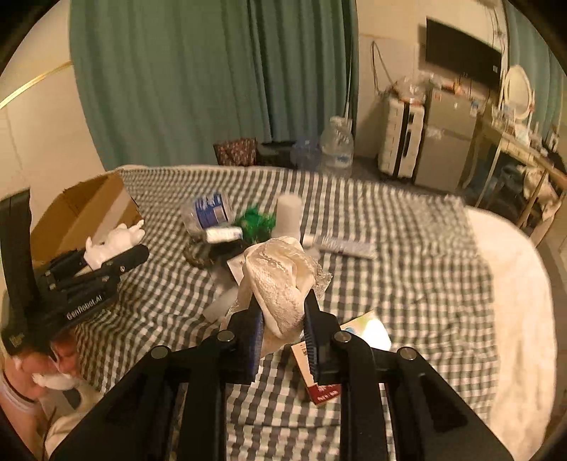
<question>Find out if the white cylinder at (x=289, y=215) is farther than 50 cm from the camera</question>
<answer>Nope</answer>
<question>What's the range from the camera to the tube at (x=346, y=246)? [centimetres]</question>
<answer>About 31.9 cm</answer>
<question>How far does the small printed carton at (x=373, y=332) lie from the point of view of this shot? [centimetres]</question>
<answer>About 20.7 cm</answer>
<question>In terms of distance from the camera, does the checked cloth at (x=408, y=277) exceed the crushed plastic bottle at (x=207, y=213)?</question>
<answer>Nope</answer>
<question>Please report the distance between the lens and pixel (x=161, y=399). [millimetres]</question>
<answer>About 45 mm</answer>
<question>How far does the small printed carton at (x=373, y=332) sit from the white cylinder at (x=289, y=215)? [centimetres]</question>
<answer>About 17.6 cm</answer>
